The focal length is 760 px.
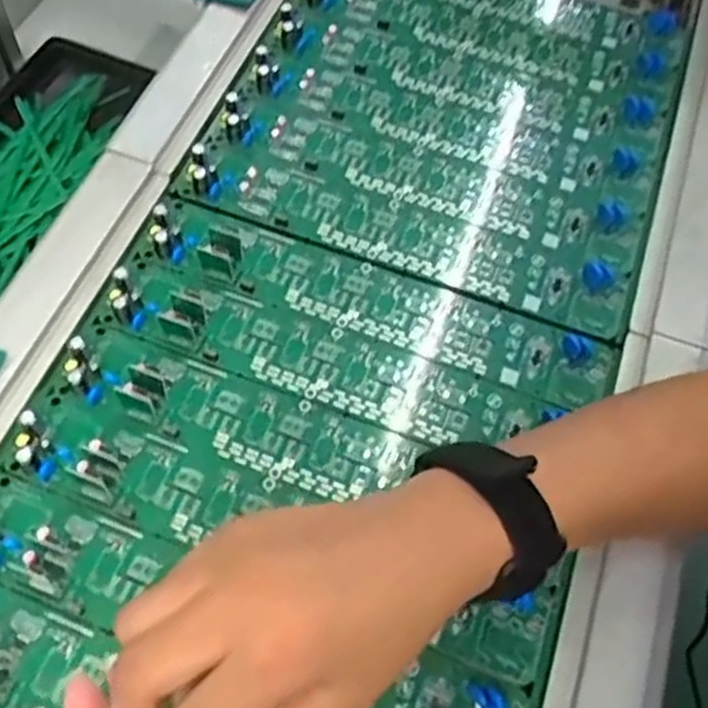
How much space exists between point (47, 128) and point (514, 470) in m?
0.48

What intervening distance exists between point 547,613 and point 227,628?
0.19m

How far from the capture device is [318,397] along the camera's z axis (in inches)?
16.19

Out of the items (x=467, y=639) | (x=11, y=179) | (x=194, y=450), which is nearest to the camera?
(x=467, y=639)

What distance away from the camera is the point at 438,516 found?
277 mm

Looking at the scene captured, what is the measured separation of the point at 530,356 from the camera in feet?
1.42

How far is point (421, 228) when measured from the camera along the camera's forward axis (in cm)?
46.9

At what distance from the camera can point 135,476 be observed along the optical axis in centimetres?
38.3

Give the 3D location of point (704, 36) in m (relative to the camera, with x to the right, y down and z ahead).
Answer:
(0.260, -0.236, 0.575)

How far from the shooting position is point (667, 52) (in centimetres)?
58.3

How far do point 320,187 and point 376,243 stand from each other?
0.06 m

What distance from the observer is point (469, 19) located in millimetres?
567

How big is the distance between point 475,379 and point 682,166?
215mm

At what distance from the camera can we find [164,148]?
47.3 cm

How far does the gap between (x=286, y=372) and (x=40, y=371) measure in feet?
0.42

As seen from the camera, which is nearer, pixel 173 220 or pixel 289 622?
pixel 289 622

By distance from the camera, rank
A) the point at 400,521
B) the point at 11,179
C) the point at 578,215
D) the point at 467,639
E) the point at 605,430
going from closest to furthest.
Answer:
the point at 400,521 → the point at 605,430 → the point at 467,639 → the point at 578,215 → the point at 11,179

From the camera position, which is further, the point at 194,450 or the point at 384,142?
the point at 384,142

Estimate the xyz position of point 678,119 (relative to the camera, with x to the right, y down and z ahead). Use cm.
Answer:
(22.3, -16.1, 53.1)

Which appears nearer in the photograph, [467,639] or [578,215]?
[467,639]

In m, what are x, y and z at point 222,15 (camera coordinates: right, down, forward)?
(-0.096, -0.247, 0.547)

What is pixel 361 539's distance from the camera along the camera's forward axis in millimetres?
265

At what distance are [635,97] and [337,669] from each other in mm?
447
